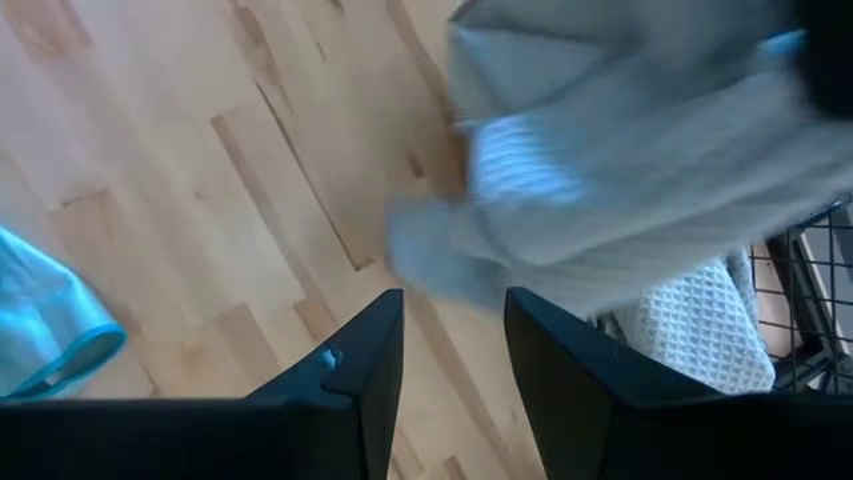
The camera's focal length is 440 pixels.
What distance is the cloth at (63, 335) from the robot's fingertips? around 329 millimetres
